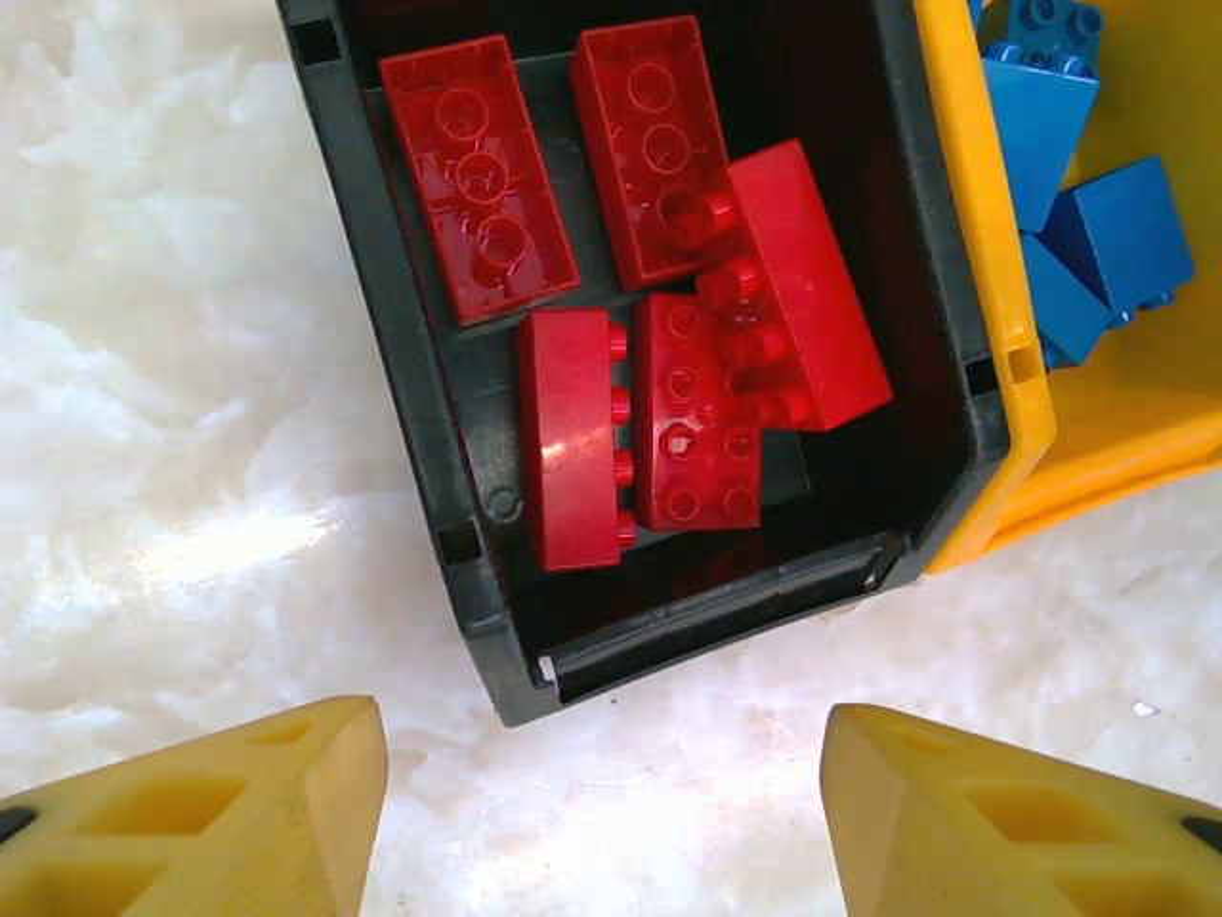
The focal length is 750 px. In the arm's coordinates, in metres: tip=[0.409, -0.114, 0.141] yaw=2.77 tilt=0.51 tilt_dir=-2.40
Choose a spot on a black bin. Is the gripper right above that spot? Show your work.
Black bin: pixel (480, 575)
Going straight down, the gripper lands at: (533, 635)
Offset right in the image ~ -0.011 m
Offset up in the image ~ 0.014 m
Image right, in the arm's axes = (cos(yaw), sin(yaw)) = (cos(2.77), sin(2.77)) = (-0.932, 0.363)
Image up, in the arm's axes = (-sin(yaw), cos(yaw)) = (-0.363, -0.932)
Move = offset right * image right + offset up * image up = -0.011 * (-0.932, 0.363) + 0.014 * (-0.363, -0.932) = (0.005, -0.017) m
New position = tip + move = (0.409, -0.114) + (0.005, -0.017) = (0.414, -0.131) m
Length of the move = sqrt(0.005**2 + (-0.017)**2) = 0.018 m
Lined up (within 0.02 m)? 0.018 < 0.02, so yes
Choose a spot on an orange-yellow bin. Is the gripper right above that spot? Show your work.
Orange-yellow bin: pixel (984, 230)
Going straight down, the gripper lands at: (533, 635)
Offset right in the image ~ 0.090 m
Offset up in the image ~ 0.082 m
Image right, in the arm's axes = (cos(yaw), sin(yaw)) = (cos(2.77), sin(2.77)) = (-0.932, 0.363)
Image up, in the arm's axes = (-sin(yaw), cos(yaw)) = (-0.363, -0.932)
Move = offset right * image right + offset up * image up = 0.090 * (-0.932, 0.363) + 0.082 * (-0.363, -0.932) = (-0.114, -0.044) m
New position = tip + move = (0.409, -0.114) + (-0.114, -0.044) = (0.295, -0.158) m
Length of the move = sqrt((-0.114)**2 + (-0.044)**2) = 0.122 m
Lined up (within 0.02 m)? 0.122 >= 0.02, so no
